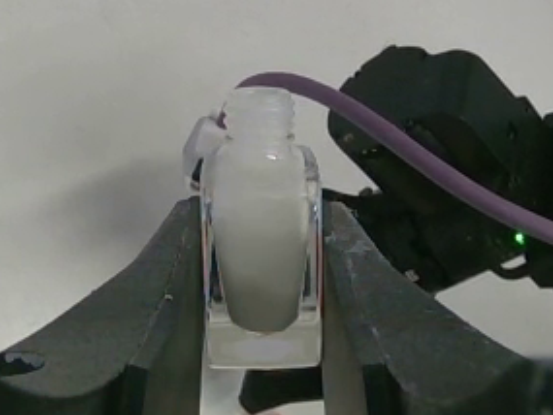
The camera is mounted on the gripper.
Input: Longest side of the bottle — how long? Tell me briefly.
Output: About 5.0 cm, I think.
Input: More than 4 cm wide: is that true of the bottle? True or false?
Output: False.
Input: How far back from the lens is the bottle? Tell me briefly.
Output: 12.3 cm, roughly.
